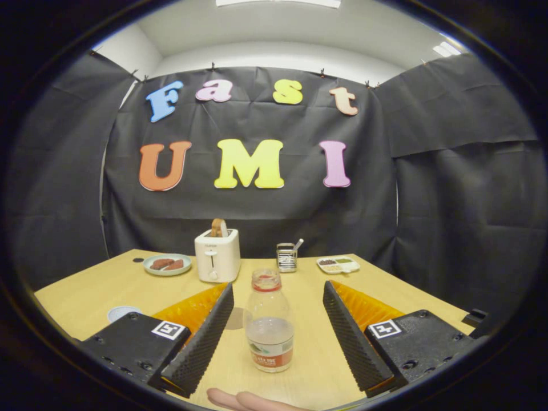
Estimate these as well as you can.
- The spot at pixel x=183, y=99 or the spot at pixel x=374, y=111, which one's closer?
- the spot at pixel x=183, y=99
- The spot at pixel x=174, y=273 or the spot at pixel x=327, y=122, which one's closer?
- the spot at pixel x=174, y=273
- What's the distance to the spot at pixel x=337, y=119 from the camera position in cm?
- approx. 100.5 centimetres
